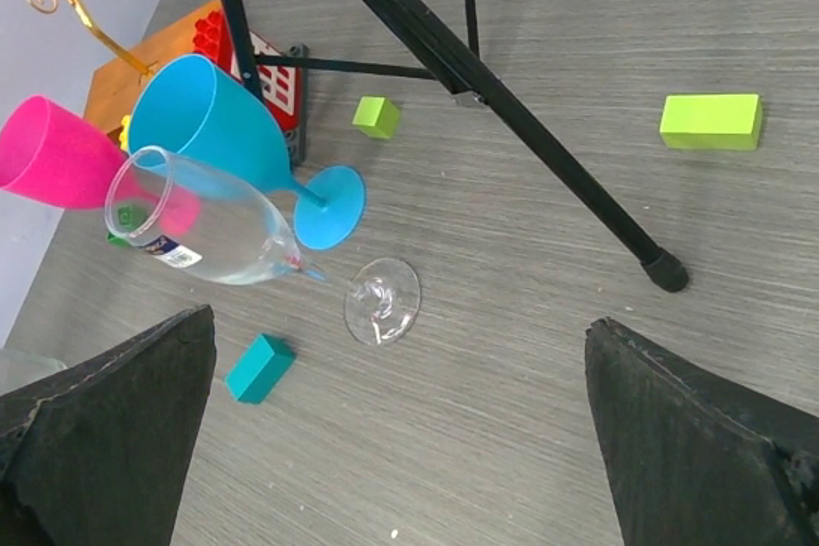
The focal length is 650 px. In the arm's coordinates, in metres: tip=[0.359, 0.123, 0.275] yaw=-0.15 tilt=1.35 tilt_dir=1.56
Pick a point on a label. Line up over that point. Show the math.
Label: at (162, 249)
Where the gripper would land: (653, 455)
Gap right in the picture ≈ -0.175 m
Gap up in the picture ≈ 0.085 m
Picture right, in the arm's axes = (cos(yaw), sin(yaw)) = (cos(-0.15), sin(-0.15)) = (0.989, -0.149)
Picture up, in the arm's axes = (-sin(yaw), cos(yaw)) = (0.149, 0.989)
Move = gap right * picture right + gap up * picture up = -0.175 * (0.989, -0.149) + 0.085 * (0.149, 0.989) = (-0.160, 0.110) m
Target = tip + move = (0.359, 0.123) + (-0.160, 0.110) = (0.199, 0.233) m
Length of the move = sqrt((-0.160)^2 + 0.110^2) = 0.194 m
Lined up to begin with (within 0.02 m)? 0.194 >= 0.02, so no
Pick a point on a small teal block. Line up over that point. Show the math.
Small teal block: at (260, 369)
Where the gripper would land: (653, 455)
Gap right in the picture ≈ -0.274 m
Gap up in the picture ≈ 0.077 m
Picture right, in the arm's axes = (cos(yaw), sin(yaw)) = (cos(-0.15), sin(-0.15)) = (0.989, -0.149)
Picture up, in the arm's axes = (-sin(yaw), cos(yaw)) = (0.149, 0.989)
Move = gap right * picture right + gap up * picture up = -0.274 * (0.989, -0.149) + 0.077 * (0.149, 0.989) = (-0.260, 0.117) m
Target = tip + move = (0.359, 0.123) + (-0.260, 0.117) = (0.099, 0.240) m
Length of the move = sqrt((-0.260)^2 + 0.117^2) = 0.285 m
Lined up to begin with (within 0.02 m)? 0.285 >= 0.02, so no
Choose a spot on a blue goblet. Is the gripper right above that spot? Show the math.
Blue goblet: at (189, 96)
Where the gripper would land: (653, 455)
Gap right in the picture ≈ -0.244 m
Gap up in the picture ≈ 0.238 m
Picture right, in the arm's axes = (cos(yaw), sin(yaw)) = (cos(-0.15), sin(-0.15)) = (0.989, -0.149)
Picture up, in the arm's axes = (-sin(yaw), cos(yaw)) = (0.149, 0.989)
Move = gap right * picture right + gap up * picture up = -0.244 * (0.989, -0.149) + 0.238 * (0.149, 0.989) = (-0.206, 0.272) m
Target = tip + move = (0.359, 0.123) + (-0.206, 0.272) = (0.153, 0.395) m
Length of the move = sqrt((-0.206)^2 + 0.272^2) = 0.341 m
Lined up (within 0.02 m)? 0.341 >= 0.02, so no
